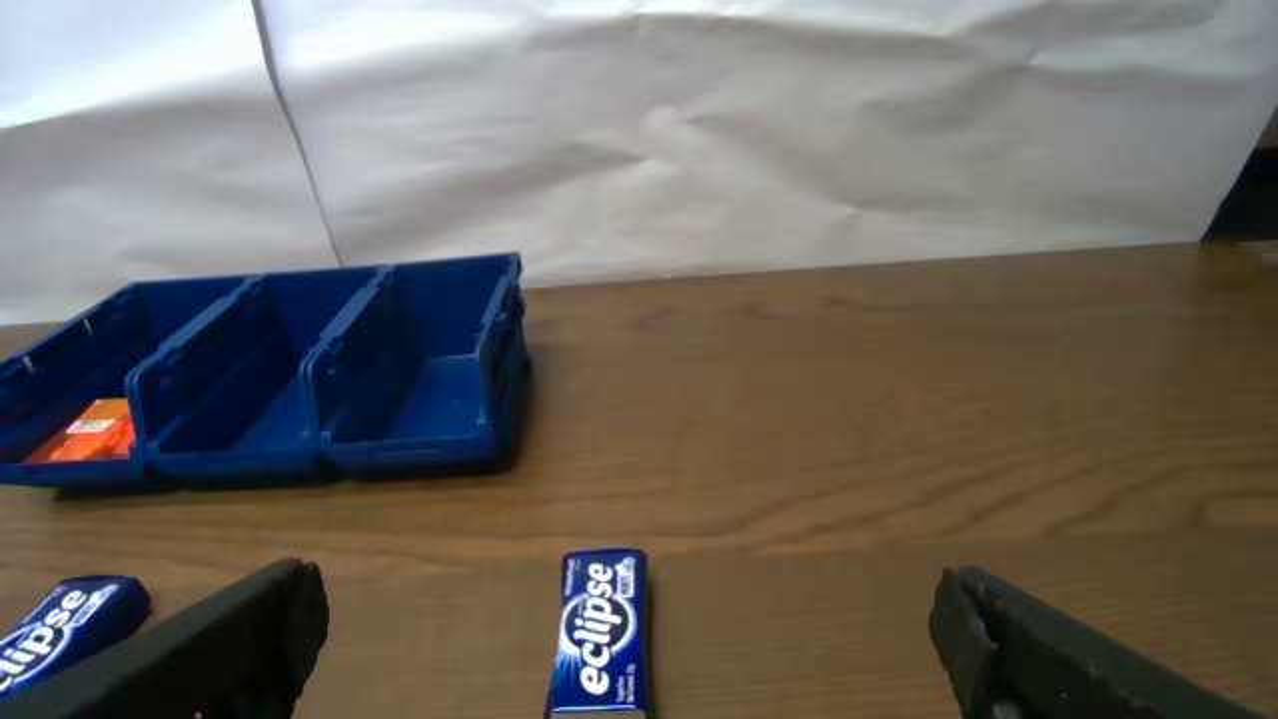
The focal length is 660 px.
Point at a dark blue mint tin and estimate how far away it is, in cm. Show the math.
Location: (602, 660)
Endpoints: (560, 632), (647, 632)
Size in pixels = 647 − 560 = 87 px
Physical size ≈ 3.6 cm
Depth = focal length × physical size ÷ size in pixels = 660 × 3.6 ÷ 87 = 27.3 cm
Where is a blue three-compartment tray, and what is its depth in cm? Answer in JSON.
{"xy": [326, 372], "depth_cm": 36.2}
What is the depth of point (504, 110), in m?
0.512
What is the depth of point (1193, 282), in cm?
53.8
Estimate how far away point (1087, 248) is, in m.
0.610
